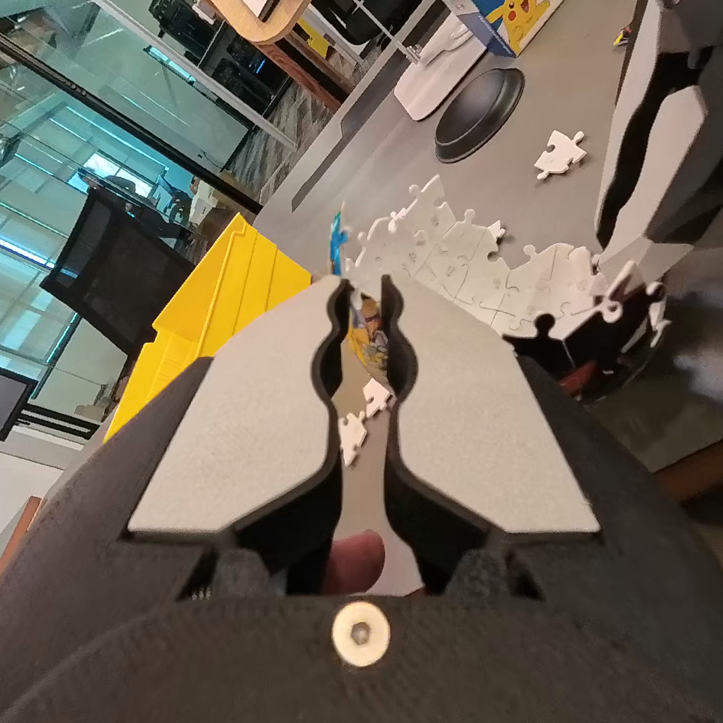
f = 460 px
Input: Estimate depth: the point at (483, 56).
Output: 16.0 in.
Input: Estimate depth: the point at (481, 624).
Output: 2.1 in.
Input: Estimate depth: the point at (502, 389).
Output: 3.4 in.
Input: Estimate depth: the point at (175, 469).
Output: 2.9 in.
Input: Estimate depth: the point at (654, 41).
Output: 5.1 in.
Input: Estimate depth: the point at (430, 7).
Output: 23.6 in.
